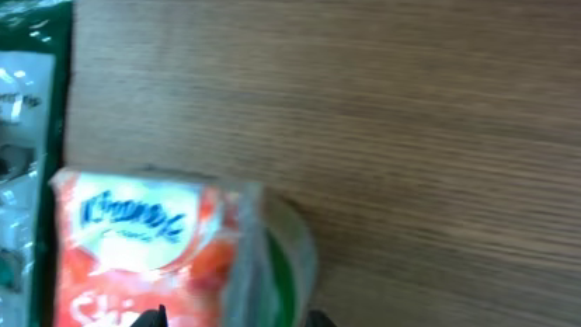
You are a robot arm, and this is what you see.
**If I'm looking through this camera, how far away is the spot at pixel (x=535, y=135)?**
approximately 0.201 m

**Please report the distance between the lens and the spot at pixel (x=277, y=61).**
approximately 0.219 m

**what depth is the spot at pixel (x=322, y=223) at**
approximately 0.218 m

**Kindly provide the distance between the spot at pixel (x=535, y=135) and the spot at pixel (x=322, y=223).**
approximately 0.097 m

**Camera-wise, the spot at pixel (x=264, y=58) or the spot at pixel (x=250, y=306), which is closer?**
the spot at pixel (x=250, y=306)

